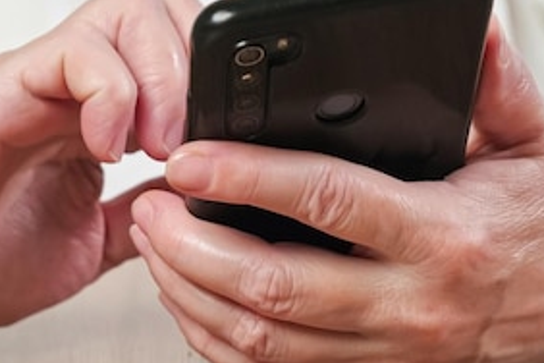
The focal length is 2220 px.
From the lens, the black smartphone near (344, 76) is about 55 cm away.
